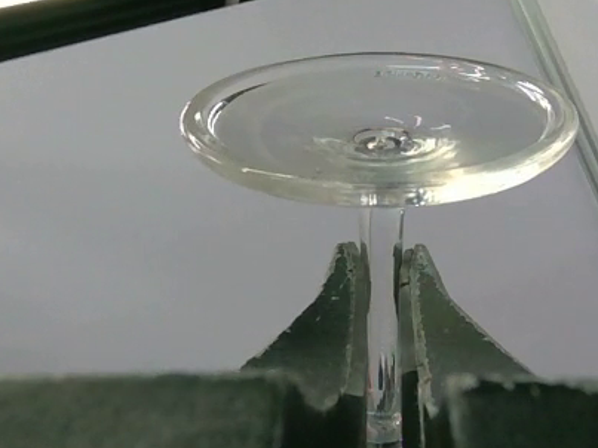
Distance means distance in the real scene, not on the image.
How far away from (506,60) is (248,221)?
1.573ft

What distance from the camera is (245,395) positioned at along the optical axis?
35 mm

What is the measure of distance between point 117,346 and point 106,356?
0.057ft

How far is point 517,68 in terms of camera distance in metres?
0.974

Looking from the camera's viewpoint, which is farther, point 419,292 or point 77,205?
point 77,205

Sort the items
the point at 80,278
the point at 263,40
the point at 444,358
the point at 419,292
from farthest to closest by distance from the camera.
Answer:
the point at 263,40 > the point at 80,278 > the point at 419,292 > the point at 444,358

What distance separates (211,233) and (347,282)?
767 millimetres

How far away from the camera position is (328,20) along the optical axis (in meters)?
0.939

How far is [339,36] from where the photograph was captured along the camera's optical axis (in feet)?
3.078

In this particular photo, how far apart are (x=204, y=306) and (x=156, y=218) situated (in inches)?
5.07

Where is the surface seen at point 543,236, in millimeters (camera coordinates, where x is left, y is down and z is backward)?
(-376, 20, -945)

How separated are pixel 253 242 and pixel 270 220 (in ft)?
0.126

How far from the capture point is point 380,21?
950mm

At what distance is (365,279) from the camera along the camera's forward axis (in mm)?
119

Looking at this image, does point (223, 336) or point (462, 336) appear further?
point (223, 336)

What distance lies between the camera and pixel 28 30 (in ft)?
9.697

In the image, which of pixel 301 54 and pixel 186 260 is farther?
pixel 301 54

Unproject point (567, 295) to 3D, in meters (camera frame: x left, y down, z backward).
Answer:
(-0.409, 0.111, -0.937)

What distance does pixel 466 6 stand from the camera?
97.4cm

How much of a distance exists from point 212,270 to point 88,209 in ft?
0.566

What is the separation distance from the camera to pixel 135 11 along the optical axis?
3.085m

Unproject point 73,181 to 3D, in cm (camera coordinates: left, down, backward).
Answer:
(28.0, -5.5, -85.9)

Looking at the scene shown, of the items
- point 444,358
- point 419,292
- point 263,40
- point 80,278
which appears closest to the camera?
point 444,358
